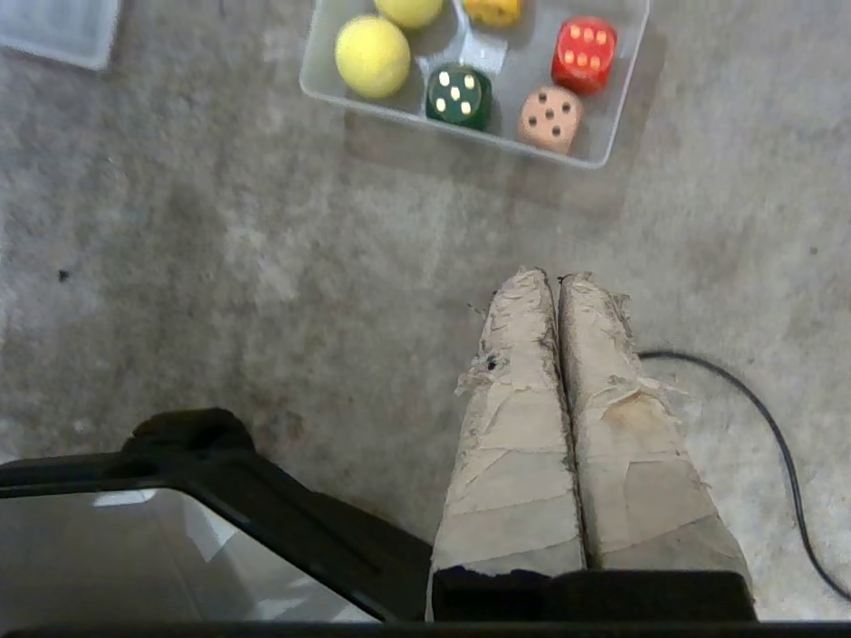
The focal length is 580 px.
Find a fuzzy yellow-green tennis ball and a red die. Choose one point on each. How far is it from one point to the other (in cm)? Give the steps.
Fuzzy yellow-green tennis ball: at (370, 39), depth ~ 48.5 cm
Red die: at (588, 37), depth ~ 48.3 cm
Offset in the image plane ~ 18.2 cm
Depth offset = 48.5 - 48.3 = 0.2 cm
Straight-line distance = sqrt(offset in the image plane**2 + depth offset**2) = sqrt(18.2**2 + 0.2**2) = 18.2 cm
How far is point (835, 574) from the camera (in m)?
0.565
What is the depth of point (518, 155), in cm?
54.5
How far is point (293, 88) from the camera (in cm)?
55.5
